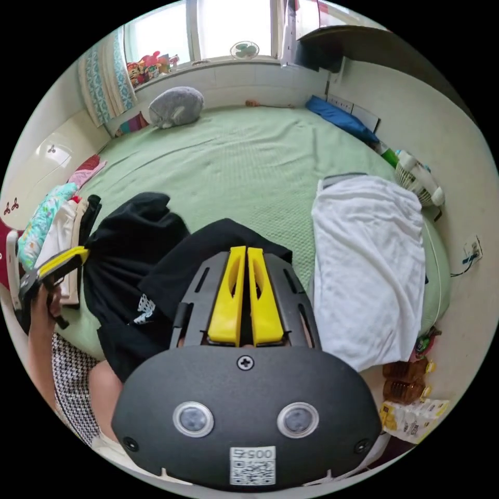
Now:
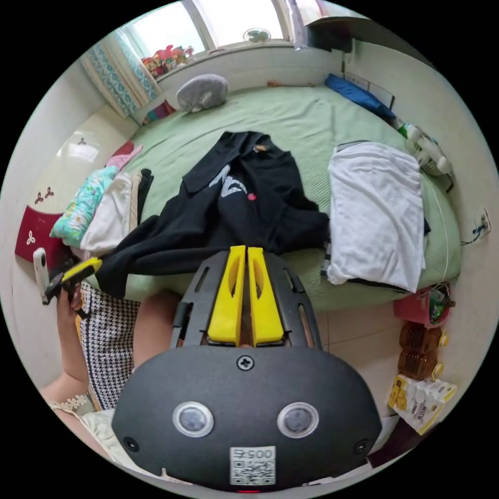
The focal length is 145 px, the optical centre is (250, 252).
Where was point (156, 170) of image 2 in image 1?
[105, 196]
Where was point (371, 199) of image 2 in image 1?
[371, 264]
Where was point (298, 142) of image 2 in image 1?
[272, 171]
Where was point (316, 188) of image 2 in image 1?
[294, 243]
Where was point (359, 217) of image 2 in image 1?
[354, 293]
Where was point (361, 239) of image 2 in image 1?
[354, 326]
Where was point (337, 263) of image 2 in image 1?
hidden
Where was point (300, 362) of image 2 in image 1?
on the gripper
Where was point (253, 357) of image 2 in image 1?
on the gripper
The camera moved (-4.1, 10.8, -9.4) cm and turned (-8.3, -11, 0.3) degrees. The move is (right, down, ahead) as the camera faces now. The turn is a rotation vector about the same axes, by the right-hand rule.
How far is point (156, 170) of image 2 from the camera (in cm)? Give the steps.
Match in image 1: (105, 196)
Lens distortion: too large to triangulate
Depth by eye ≈ 52.1 cm
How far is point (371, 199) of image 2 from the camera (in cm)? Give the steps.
Match in image 1: (371, 264)
Lens distortion: too large to triangulate
Depth by eye ≈ 23.5 cm
